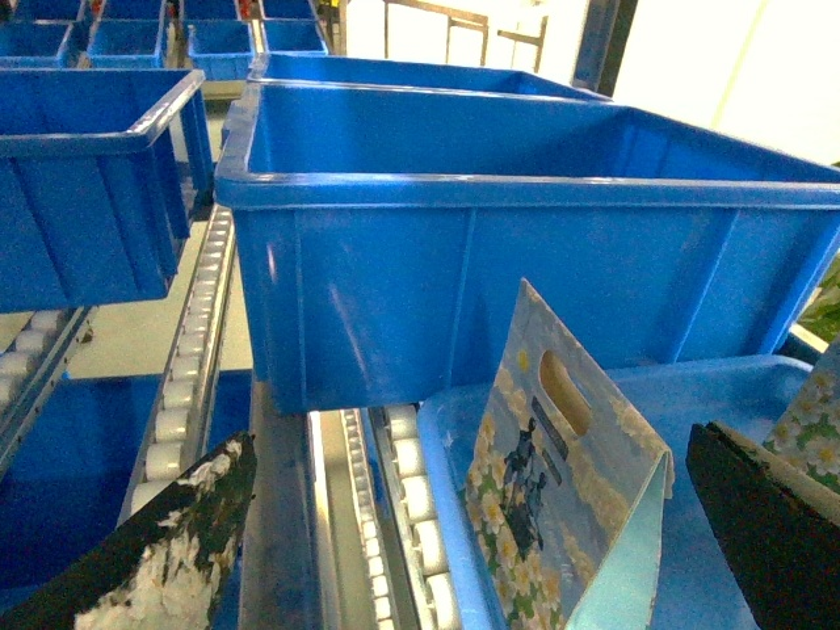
### gripper pushed 7 cm where it points... still short of the flower gift bag at <570, 478>? Write 1 for yes and 0 for no.
1

### How much should the hand move up or down, in its own frame, to line up with the flower gift bag at <570, 478>? (Unit: cm) Just the number. Positive means down.
9.9

### Tell me which way, left or right, the TCP should go for the flower gift bag at <570, 478>.
right

